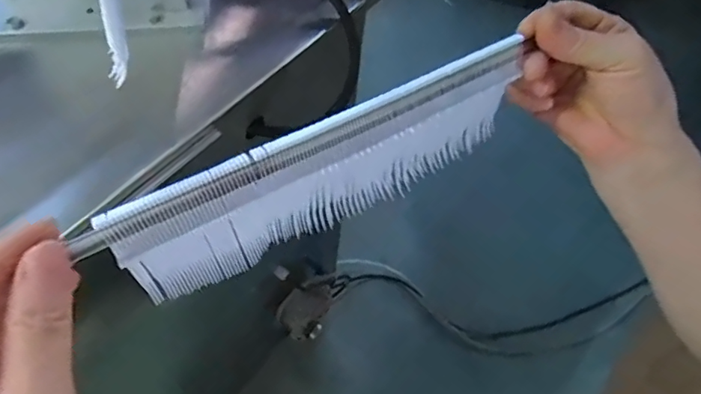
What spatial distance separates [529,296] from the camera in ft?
4.285

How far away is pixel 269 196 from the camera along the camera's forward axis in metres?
0.237

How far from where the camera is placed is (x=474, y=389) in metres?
1.443

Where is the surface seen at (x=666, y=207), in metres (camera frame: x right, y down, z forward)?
(0.197, 0.006, 0.326)

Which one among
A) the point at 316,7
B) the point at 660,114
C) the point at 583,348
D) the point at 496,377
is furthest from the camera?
the point at 496,377

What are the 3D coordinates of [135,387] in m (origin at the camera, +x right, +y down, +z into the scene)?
(-0.530, 0.471, 1.293)

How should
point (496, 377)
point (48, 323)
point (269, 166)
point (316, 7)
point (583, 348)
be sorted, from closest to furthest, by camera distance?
point (48, 323) < point (269, 166) < point (316, 7) < point (583, 348) < point (496, 377)

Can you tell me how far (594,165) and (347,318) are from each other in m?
1.197

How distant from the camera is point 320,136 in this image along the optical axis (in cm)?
23.5

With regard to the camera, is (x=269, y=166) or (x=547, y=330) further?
(x=547, y=330)

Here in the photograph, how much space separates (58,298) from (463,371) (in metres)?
1.402

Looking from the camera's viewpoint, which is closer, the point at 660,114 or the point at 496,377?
the point at 660,114

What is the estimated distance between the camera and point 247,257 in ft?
0.877

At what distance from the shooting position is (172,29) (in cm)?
57.1

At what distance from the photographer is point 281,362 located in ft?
4.768

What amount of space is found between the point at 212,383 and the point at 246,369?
95 millimetres

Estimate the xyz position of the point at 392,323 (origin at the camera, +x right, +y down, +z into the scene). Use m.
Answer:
(0.116, 0.351, 1.455)

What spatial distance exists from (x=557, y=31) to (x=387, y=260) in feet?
4.044

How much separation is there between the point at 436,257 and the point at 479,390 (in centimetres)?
39.3

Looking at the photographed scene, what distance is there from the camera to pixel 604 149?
31.5 centimetres

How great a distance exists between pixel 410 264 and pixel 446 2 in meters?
0.953

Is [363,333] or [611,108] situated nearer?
[611,108]

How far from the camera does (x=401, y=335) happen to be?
145.9 centimetres
